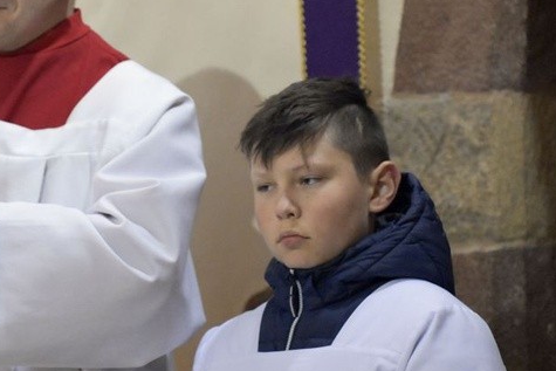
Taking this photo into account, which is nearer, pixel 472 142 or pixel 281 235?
pixel 281 235

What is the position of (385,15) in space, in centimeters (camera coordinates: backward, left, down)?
(-805, -32, -50)

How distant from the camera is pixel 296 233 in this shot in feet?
18.4

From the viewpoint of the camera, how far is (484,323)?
17.9 feet

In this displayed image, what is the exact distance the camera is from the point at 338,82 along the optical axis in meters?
6.01

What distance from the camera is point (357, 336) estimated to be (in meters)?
5.43

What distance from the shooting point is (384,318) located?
5.39 metres

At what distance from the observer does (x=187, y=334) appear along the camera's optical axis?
6620 mm

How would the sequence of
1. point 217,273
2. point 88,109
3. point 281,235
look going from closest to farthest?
point 281,235
point 88,109
point 217,273

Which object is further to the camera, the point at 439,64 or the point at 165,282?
the point at 439,64

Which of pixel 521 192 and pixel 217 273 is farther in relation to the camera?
pixel 217 273

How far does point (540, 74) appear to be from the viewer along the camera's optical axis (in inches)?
299

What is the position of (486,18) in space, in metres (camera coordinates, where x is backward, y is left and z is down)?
(-7.53, -0.58, -0.46)

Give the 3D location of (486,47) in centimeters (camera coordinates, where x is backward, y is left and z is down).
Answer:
(-754, -58, -38)

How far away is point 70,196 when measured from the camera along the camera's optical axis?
263 inches

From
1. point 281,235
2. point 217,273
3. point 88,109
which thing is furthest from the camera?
point 217,273

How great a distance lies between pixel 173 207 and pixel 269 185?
30.4 inches

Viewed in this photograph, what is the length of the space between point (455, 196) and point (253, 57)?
137 cm

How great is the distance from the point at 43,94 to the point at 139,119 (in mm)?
397

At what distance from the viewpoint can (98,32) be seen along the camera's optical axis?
30.0 feet

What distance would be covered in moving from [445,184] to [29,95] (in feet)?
4.47

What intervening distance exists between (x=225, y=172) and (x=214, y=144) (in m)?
0.12

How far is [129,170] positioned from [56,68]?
63 centimetres
